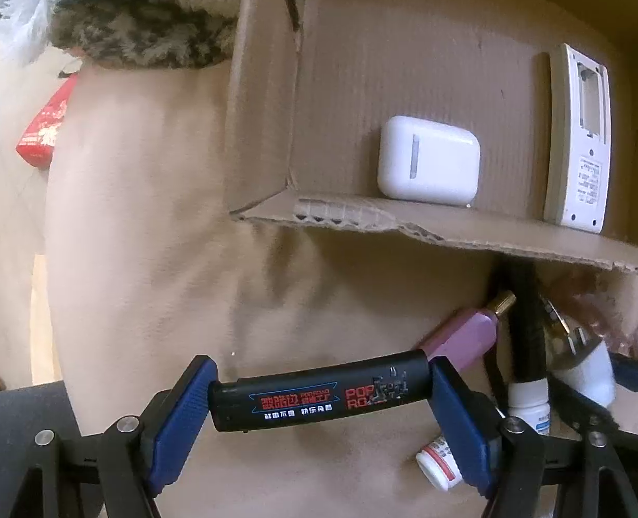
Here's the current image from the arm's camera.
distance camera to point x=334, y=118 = 15.2 cm
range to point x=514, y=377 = 14.4 cm
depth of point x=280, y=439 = 14.3 cm
